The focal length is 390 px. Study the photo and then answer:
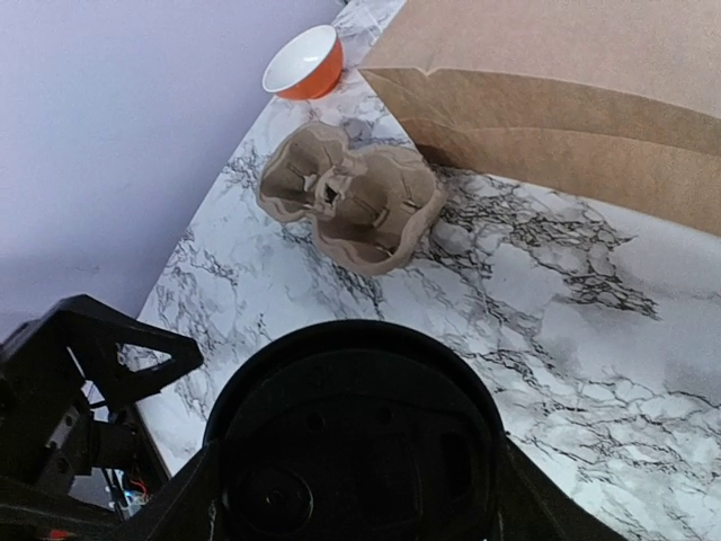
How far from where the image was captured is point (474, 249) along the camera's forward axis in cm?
27.9

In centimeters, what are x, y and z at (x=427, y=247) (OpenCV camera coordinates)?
(6.0, -1.6, 30.3)

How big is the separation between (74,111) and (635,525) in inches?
27.71

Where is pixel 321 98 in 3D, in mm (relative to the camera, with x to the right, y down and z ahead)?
(-38, -217, 469)

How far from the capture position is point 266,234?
423 millimetres

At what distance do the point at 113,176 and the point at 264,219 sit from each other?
0.873 ft

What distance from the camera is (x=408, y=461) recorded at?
0.085m

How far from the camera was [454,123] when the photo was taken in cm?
24.5

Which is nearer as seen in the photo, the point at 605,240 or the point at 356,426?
the point at 356,426

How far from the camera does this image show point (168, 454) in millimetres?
387

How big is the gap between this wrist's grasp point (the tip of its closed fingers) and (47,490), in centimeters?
14.5

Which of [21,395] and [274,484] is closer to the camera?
[274,484]

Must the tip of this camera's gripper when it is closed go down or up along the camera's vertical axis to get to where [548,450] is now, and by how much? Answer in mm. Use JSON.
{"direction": "down", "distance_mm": 60}

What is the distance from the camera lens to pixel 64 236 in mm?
465

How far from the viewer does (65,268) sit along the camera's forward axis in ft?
1.582

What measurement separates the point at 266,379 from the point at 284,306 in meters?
0.274

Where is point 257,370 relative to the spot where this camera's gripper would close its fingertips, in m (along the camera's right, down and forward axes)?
(-0.026, -0.025, 0.003)

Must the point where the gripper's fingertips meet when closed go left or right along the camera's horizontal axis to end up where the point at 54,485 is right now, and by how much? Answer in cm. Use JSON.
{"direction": "left", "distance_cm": 13.6}

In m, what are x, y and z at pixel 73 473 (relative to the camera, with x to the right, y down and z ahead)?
(-0.135, 0.101, 0.137)

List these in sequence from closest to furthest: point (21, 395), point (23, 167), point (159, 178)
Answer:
point (21, 395) → point (23, 167) → point (159, 178)

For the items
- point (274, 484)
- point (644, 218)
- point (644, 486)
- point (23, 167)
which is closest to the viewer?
point (274, 484)

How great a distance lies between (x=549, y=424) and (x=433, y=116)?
21.8 centimetres

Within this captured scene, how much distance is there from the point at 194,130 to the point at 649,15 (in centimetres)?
58.0

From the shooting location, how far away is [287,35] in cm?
56.9

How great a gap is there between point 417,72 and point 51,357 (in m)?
0.257

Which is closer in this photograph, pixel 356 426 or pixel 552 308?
pixel 356 426

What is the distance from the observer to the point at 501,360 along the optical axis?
23.9 cm
